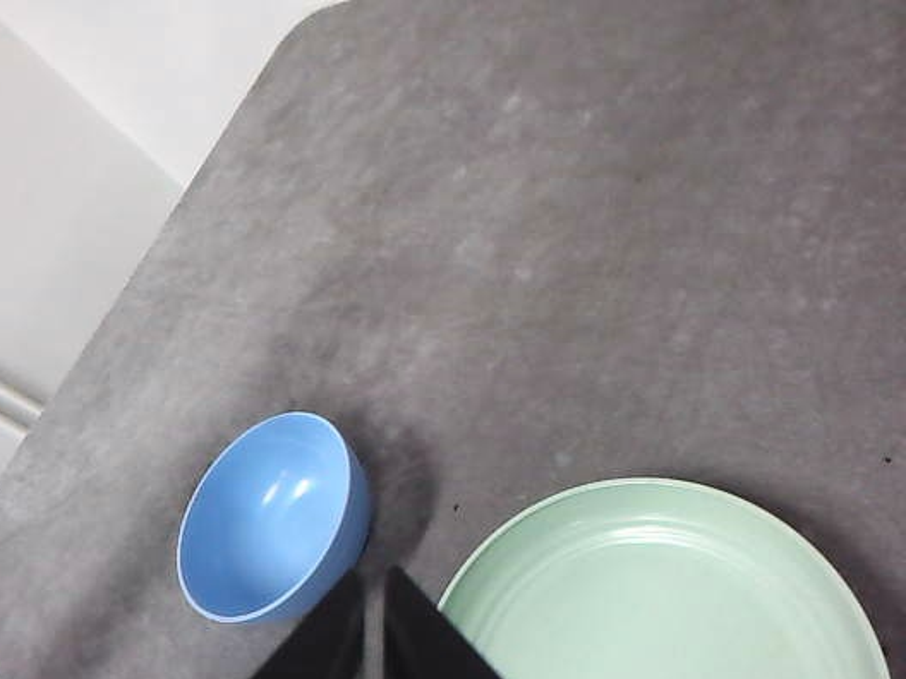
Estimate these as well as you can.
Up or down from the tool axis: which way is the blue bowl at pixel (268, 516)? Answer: Down
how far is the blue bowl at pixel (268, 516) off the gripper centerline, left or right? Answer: Left: 6.9cm
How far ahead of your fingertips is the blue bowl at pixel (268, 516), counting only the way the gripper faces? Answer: 35.3cm
